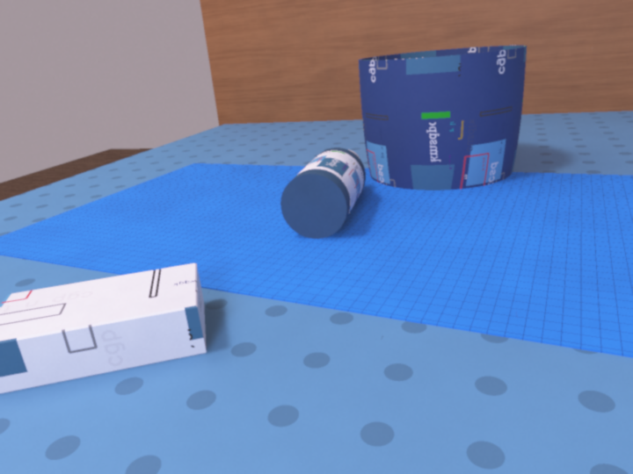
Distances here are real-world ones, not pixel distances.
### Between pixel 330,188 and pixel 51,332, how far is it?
0.20 meters

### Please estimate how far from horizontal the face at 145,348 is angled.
90°

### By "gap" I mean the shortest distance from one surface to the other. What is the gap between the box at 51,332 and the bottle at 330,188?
0.10 meters

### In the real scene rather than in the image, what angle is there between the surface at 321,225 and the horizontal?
90°

